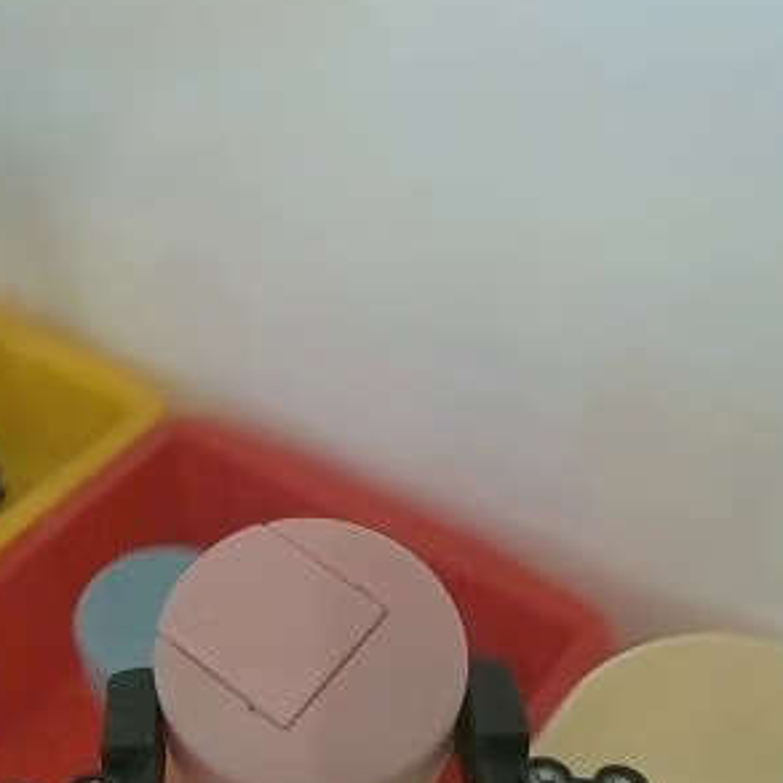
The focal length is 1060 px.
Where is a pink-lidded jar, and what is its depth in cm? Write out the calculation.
Location: (311, 650)
Endpoints: (167, 720), (455, 720)
Size in the image = 455 - 167 = 288 px
True size ≈ 4.3 cm
Depth = focal length · true size / size in the image = 1060 · 4.3 / 288 = 15.8 cm
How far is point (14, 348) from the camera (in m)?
0.44
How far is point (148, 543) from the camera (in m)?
0.40
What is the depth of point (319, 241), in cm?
33.7
